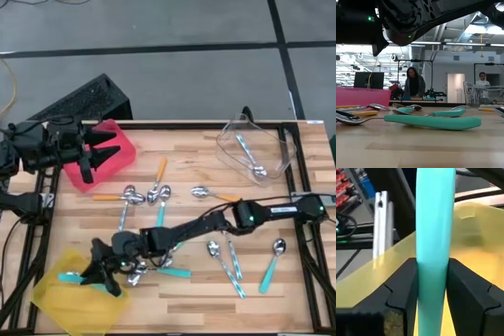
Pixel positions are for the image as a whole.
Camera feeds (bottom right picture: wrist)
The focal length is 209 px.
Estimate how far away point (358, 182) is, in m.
2.076
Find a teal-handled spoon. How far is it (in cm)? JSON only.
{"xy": [435, 192], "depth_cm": 9.2}
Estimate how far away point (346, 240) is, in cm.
43.7
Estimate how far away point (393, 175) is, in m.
0.281
